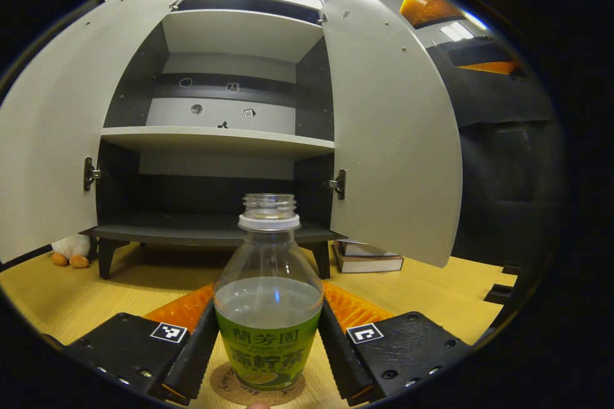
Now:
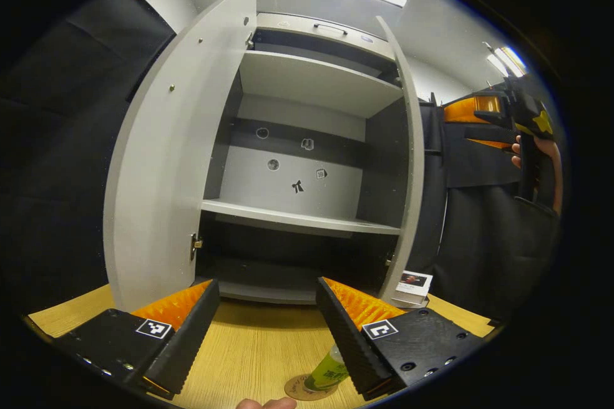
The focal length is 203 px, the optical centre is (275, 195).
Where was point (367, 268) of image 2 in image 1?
[313, 204]
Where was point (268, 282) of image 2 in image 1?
[187, 226]
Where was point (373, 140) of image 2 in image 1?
[304, 81]
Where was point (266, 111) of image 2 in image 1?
[191, 65]
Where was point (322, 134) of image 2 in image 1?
[249, 78]
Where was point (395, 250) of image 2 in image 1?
[334, 167]
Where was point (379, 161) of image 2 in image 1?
[309, 93]
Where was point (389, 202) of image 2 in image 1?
[322, 127]
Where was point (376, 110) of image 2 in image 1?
[304, 52]
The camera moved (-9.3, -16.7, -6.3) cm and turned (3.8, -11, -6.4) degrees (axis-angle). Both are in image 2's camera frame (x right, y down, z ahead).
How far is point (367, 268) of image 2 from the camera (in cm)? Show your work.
Same point in image 1: (313, 204)
Lens distortion: too large to triangulate
Depth by eye ≈ 50.9 cm
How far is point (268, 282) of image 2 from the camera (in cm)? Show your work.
Same point in image 1: (187, 226)
Lens distortion: too large to triangulate
Depth by eye ≈ 46.2 cm
